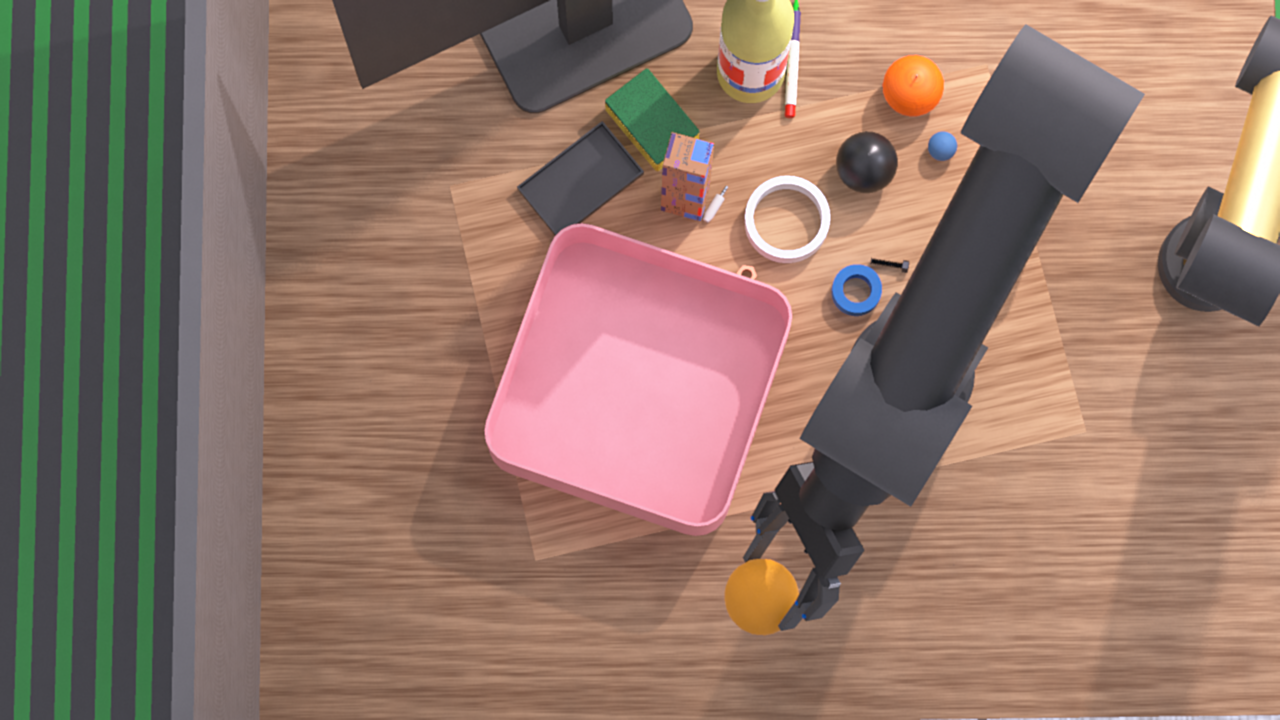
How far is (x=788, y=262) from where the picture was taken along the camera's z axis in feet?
10.098

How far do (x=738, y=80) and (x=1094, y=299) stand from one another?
459 millimetres

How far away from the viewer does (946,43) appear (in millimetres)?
3130

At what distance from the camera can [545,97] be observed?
3107 mm

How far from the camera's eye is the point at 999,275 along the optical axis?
2.345 metres

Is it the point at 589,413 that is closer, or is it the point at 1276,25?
the point at 1276,25

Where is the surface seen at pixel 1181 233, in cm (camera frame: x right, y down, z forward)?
(59.0, -13.8, 305.2)

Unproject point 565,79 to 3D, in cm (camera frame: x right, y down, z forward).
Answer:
(-8.3, -31.2, 311.1)

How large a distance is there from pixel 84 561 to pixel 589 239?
107.4 centimetres

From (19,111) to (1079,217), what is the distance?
158.3cm

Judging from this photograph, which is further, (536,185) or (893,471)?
(536,185)

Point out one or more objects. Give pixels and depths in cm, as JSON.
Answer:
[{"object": "plug", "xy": [714, 205], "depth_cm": 308.2}]

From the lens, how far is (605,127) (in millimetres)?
3097

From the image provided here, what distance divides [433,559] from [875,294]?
0.559 m

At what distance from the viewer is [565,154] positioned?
3.101 meters

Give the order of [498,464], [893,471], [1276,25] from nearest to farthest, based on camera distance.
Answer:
[893,471]
[1276,25]
[498,464]

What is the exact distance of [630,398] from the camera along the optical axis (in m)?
3.048

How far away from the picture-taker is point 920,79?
3057mm
